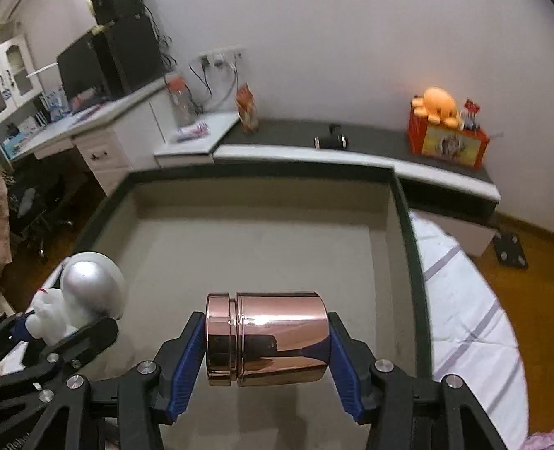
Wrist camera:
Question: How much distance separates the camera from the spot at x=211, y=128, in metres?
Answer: 1.105

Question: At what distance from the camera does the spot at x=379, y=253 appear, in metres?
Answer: 0.205

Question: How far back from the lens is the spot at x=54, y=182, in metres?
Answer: 1.276

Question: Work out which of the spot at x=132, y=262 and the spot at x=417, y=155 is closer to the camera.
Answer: spot at x=132, y=262

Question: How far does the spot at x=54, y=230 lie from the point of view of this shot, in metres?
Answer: 1.486

